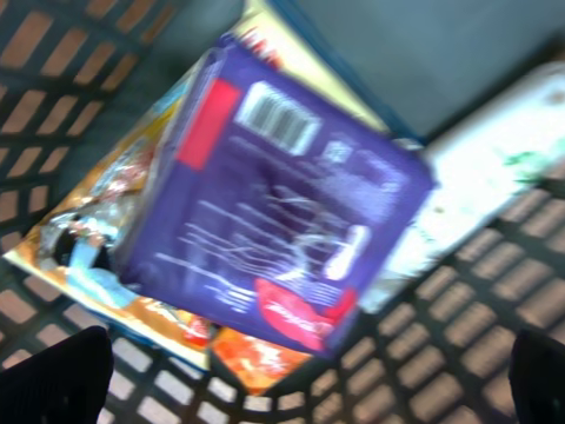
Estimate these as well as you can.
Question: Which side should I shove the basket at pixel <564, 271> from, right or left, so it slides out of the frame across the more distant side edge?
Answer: right

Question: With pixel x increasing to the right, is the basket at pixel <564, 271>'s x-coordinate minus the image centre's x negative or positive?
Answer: positive

